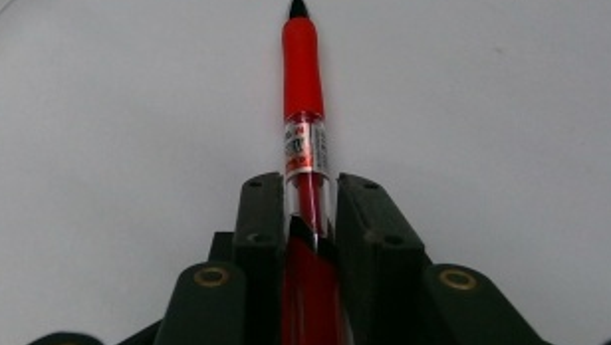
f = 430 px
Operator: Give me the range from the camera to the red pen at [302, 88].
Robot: The depth is 11.3cm.
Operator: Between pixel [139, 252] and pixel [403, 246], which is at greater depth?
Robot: Farther: pixel [139, 252]
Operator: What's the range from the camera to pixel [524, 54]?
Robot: I'd estimate 15.3cm.
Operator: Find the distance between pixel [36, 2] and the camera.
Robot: Roughly 14.5cm.
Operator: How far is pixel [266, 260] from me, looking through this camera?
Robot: About 7.1cm.
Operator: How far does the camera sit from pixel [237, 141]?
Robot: I'd estimate 12.5cm.
